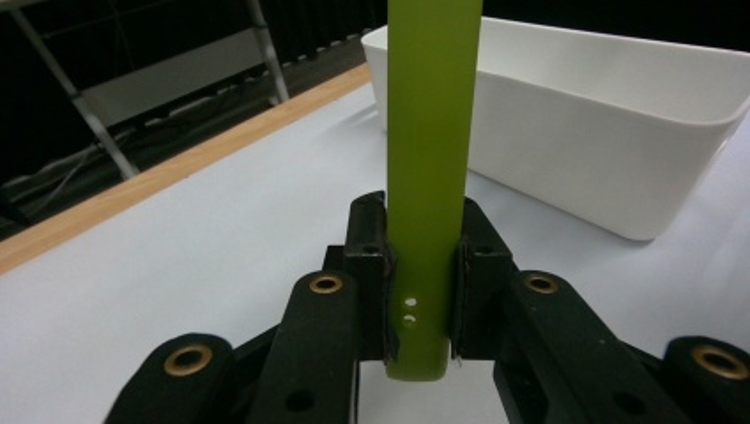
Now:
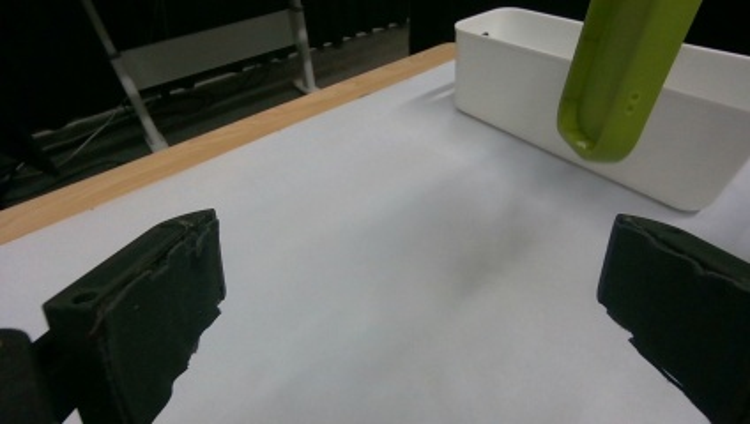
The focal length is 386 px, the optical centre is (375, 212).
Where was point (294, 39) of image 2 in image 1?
[263, 57]
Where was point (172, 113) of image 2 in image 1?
[147, 146]
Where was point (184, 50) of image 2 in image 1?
[149, 81]
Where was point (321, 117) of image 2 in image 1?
[236, 155]
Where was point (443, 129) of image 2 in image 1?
[366, 157]
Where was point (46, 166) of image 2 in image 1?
[16, 217]
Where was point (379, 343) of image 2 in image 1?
out of view
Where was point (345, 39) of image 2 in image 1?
[320, 50]
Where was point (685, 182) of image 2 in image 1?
[630, 207]
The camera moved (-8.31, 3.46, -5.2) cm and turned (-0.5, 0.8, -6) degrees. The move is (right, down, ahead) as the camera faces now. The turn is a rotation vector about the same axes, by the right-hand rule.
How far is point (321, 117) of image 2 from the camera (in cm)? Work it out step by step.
In image 1: (236, 155)
Lens distortion: small
Corrected for the turn = (236, 155) rotated by (0.5, -0.8, 6) degrees = (237, 137)
Parallax in x = 237 − 321 = -84 px
Pixels from centre = 237 − 375 = -138 px
Depth = (focal length × move right − pixels from centre × move ahead) / parallax = (386 × (-8.31) − (-138) × (-5.2)) / (-84) = (-3207.66 − 717.6) / (-84) = -3925.26 / (-84) = 46.7 cm
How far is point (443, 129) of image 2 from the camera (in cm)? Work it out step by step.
In image 1: (366, 157)
Lens distortion: small
Corrected for the turn = (366, 157) rotated by (0.5, -0.8, 6) degrees = (367, 153)
Parallax in x = 367 − 443 = -76 px
Pixels from centre = 367 − 375 = -8 px
Depth = (focal length × move right − pixels from centre × move ahead) / parallax = (386 × (-8.31) − (-8) × (-5.2)) / (-76) = (-3207.66 − 41.6) / (-76) = -3249.26 / (-76) = 42.8 cm
